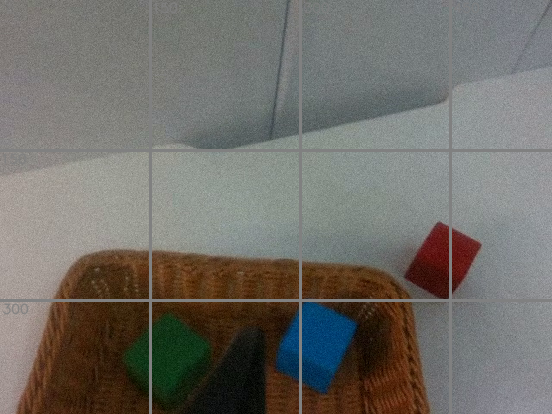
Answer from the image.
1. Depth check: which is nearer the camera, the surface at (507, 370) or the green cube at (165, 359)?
the green cube at (165, 359)
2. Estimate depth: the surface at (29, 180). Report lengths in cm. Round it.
58 centimeters
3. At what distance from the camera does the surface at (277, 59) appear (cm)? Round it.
61 centimeters
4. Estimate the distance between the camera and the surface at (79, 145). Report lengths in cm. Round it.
58 centimeters
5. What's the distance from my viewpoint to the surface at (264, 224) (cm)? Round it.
58 centimeters
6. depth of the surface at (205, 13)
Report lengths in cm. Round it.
52 centimeters
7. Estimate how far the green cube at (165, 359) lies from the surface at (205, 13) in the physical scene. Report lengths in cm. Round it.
33 centimeters
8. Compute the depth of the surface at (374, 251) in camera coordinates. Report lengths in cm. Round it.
57 centimeters
